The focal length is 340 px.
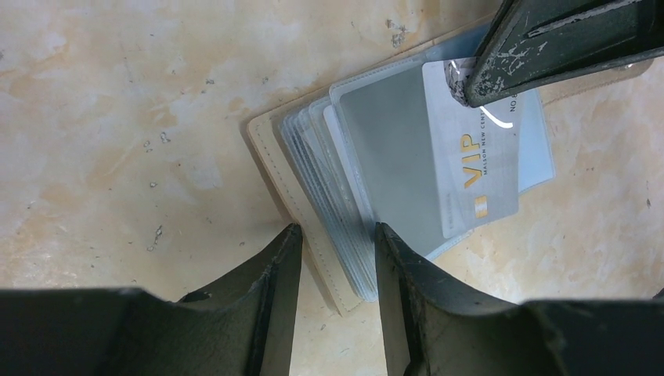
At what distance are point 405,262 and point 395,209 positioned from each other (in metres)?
0.063

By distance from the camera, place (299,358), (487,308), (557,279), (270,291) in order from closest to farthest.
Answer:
(487,308), (270,291), (299,358), (557,279)

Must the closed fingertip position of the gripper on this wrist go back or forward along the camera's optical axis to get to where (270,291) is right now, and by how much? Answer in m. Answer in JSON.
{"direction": "back", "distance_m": 0.067}

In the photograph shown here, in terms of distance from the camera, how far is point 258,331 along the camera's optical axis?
0.228 feet

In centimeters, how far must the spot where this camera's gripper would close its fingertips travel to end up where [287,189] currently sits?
2.9

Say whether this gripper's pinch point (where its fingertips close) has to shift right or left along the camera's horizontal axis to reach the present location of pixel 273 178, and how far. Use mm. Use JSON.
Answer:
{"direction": "left", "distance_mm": 28}

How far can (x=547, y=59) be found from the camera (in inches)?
5.75

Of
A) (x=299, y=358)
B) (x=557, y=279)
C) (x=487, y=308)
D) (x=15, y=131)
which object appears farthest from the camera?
(x=557, y=279)

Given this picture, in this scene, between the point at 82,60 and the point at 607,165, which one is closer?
the point at 82,60

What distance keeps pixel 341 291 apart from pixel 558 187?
15.9 centimetres

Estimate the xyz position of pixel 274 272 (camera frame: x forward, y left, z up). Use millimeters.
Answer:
(90, 17, -22)

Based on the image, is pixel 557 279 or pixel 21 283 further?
pixel 557 279

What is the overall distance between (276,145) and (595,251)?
243 mm

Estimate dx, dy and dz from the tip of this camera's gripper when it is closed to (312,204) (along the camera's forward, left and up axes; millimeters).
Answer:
(4, 12, 12)

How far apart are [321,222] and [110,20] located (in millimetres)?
113

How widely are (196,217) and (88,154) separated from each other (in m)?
0.045

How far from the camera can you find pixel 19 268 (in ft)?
0.399

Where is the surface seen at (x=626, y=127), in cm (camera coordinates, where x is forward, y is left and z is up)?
(23.5, -20.3, 4.3)

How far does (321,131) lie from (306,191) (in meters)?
0.029

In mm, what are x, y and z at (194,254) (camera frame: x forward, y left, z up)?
(143, 61, -28)

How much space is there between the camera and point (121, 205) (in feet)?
0.429

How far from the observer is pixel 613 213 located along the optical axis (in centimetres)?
24.4

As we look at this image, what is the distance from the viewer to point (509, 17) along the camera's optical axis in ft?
0.459

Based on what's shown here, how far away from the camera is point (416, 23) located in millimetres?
165

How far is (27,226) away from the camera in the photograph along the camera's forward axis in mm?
121

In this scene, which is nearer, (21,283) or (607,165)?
(21,283)

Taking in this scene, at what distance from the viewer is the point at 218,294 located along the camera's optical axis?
0.074 m
